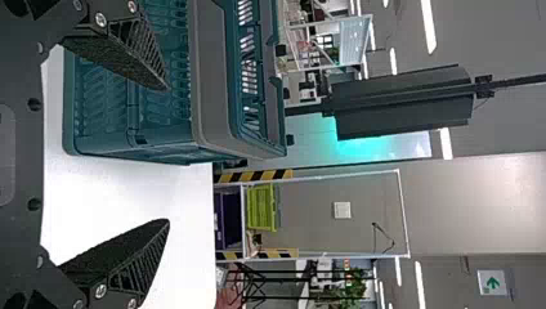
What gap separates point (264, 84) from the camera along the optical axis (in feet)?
2.063

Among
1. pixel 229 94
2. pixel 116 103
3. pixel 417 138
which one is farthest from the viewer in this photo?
pixel 417 138

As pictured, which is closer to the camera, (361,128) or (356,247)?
(361,128)

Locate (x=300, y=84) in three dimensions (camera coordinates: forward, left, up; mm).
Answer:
(3966, -332, 978)

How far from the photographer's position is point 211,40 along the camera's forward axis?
1.073ft

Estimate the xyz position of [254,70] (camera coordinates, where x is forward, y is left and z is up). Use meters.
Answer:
(0.650, 0.053, 0.193)

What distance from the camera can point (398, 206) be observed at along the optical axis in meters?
2.139

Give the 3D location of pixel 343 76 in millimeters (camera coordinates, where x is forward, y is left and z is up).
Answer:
(6946, -1640, 1908)

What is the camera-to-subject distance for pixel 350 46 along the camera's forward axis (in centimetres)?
210.5

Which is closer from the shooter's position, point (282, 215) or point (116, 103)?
point (116, 103)

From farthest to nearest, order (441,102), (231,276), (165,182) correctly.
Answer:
(231,276), (441,102), (165,182)

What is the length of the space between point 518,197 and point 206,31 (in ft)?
8.118

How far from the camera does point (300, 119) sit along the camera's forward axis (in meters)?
2.376

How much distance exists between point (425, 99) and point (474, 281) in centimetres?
228.5

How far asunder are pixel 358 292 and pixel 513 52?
324.1 centimetres

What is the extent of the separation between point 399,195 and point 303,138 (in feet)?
2.825

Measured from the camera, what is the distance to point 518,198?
6.453ft

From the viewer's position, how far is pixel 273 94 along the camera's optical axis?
2.054ft

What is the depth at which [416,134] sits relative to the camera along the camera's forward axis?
2176 millimetres

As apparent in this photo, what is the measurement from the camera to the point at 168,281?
21.48 inches

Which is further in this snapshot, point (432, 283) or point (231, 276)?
point (432, 283)

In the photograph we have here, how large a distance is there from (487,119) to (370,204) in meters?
1.660

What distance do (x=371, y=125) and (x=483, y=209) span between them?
3.883 ft
